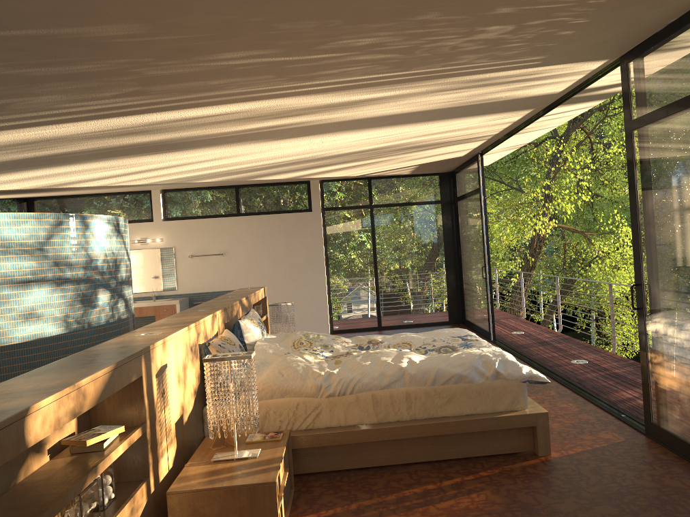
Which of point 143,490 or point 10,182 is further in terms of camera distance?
point 10,182

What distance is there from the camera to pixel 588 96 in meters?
5.15

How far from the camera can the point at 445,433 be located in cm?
364

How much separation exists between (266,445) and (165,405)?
0.58m

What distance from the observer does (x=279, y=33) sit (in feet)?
7.18

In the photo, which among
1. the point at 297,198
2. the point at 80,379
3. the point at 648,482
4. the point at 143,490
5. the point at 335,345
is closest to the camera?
the point at 80,379

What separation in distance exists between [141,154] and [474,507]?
8.95 feet

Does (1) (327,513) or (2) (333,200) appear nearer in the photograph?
(1) (327,513)

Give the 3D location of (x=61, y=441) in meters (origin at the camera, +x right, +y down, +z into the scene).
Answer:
(-1.10, 0.71, 2.45)

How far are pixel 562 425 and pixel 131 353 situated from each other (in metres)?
2.99

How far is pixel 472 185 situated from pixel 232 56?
253 inches

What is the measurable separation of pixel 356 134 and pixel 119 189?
139 inches

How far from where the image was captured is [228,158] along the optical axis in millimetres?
4395

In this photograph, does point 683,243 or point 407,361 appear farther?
point 407,361

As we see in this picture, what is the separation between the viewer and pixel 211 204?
9674mm

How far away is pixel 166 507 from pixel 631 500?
89.3 inches

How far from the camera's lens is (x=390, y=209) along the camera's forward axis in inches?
383

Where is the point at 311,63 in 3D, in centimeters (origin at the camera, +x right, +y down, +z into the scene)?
(-14, -84, 261)

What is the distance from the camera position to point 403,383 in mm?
3763

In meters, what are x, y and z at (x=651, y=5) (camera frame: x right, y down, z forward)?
(1.48, -1.22, 2.79)

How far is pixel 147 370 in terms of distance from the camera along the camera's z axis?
9.16 ft

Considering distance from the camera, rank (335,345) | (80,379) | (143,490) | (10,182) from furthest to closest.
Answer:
(335,345) > (10,182) > (143,490) > (80,379)

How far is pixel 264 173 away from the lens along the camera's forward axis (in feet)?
18.0
